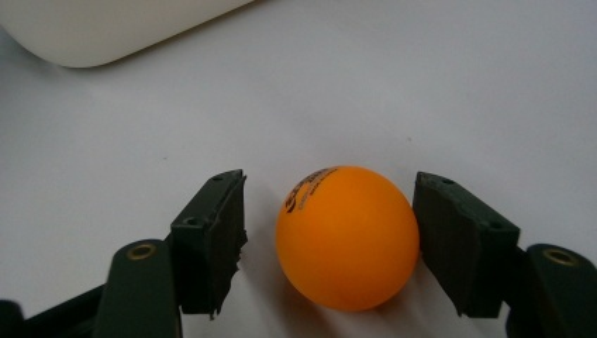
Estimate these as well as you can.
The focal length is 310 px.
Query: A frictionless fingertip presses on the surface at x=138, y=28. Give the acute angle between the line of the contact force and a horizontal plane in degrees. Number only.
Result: 4
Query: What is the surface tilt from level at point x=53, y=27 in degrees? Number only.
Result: 88
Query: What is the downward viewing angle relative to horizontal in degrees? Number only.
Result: 57
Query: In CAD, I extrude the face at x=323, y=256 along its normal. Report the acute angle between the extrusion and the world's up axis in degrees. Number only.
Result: 42
